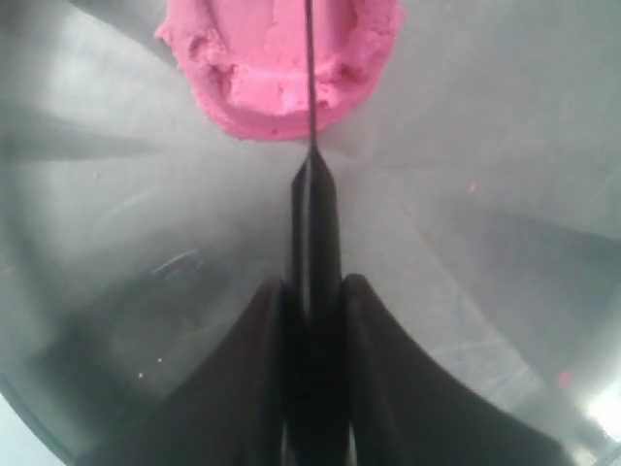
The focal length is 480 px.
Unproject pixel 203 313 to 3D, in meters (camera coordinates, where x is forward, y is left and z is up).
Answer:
(0.157, 0.035, -0.033)

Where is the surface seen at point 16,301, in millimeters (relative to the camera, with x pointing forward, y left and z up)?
(149, 90, -27)

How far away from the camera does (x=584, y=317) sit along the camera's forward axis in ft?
0.558

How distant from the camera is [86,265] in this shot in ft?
0.501

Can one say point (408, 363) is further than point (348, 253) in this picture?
No

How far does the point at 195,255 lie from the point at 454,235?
87mm

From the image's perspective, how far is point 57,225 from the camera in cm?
15.1

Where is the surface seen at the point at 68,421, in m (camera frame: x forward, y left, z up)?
(0.152, 0.076, -0.066)

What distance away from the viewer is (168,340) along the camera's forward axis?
15.7cm

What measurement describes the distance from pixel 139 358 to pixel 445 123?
0.416 feet

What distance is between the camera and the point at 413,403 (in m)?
0.066

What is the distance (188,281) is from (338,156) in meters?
0.064

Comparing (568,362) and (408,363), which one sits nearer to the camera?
(408,363)

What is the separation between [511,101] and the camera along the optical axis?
16.2 centimetres

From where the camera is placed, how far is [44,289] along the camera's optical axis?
15.1 centimetres

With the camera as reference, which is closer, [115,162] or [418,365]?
[418,365]

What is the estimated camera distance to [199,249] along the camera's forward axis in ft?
0.510

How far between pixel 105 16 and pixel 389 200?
106 millimetres

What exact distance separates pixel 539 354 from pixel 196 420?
0.145 m

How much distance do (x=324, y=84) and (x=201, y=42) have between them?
32 mm

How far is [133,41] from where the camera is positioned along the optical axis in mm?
149
